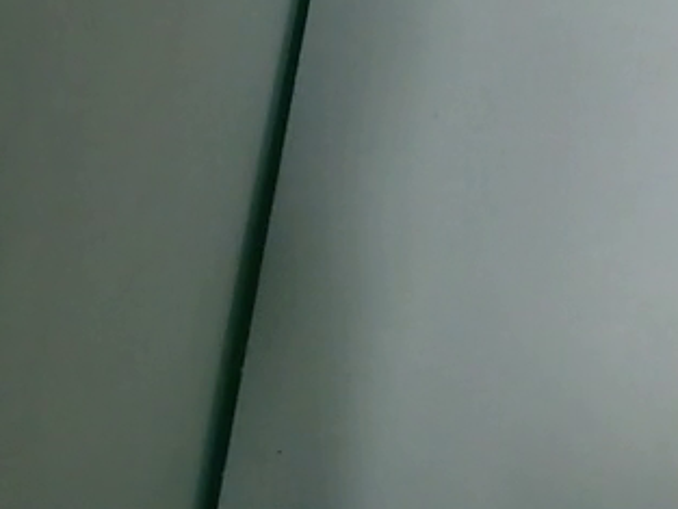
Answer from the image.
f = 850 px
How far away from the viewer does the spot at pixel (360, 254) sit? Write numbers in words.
sixty-six millimetres
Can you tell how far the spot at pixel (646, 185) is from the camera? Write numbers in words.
sixty millimetres
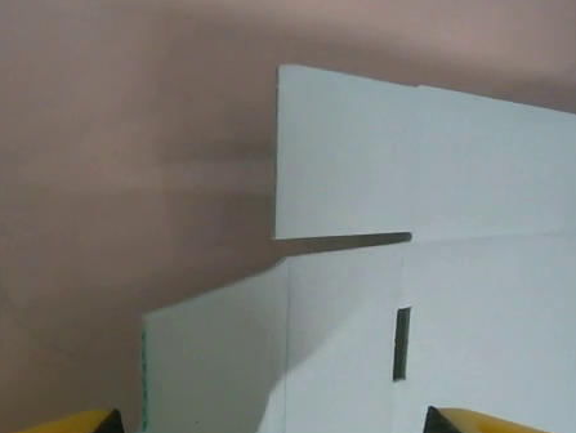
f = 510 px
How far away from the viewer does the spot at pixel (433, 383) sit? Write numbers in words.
one hundred forty-three millimetres
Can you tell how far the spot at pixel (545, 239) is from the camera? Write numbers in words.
one hundred seventy-five millimetres
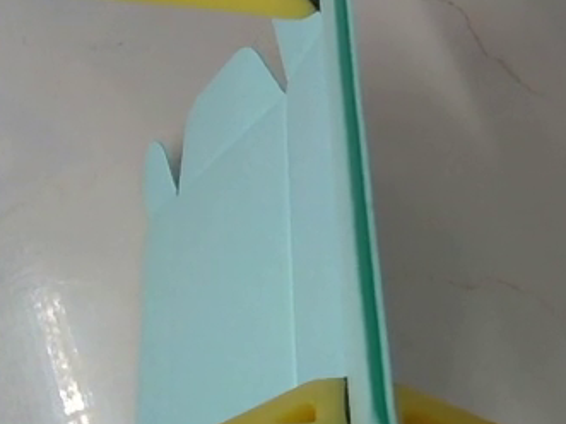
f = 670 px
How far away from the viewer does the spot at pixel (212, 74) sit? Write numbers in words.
three hundred eighty-two millimetres
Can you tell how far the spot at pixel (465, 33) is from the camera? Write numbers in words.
three hundred fifty-two millimetres
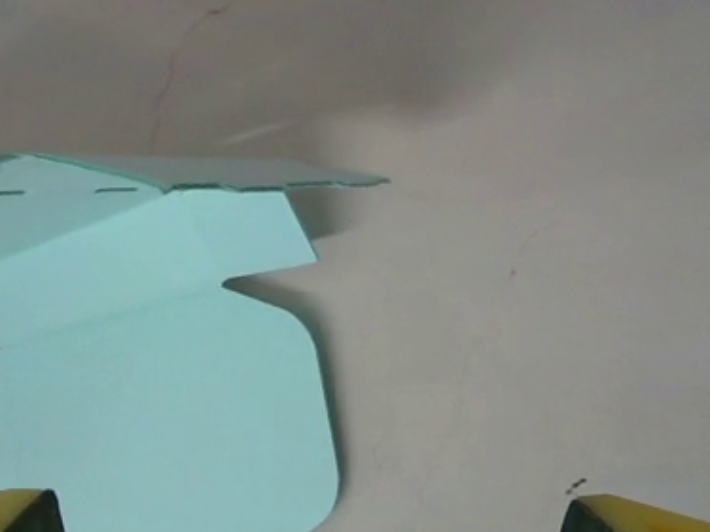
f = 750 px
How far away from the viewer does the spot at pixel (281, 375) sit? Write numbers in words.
two hundred sixty-two millimetres
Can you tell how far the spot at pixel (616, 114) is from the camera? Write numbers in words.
two hundred nine millimetres
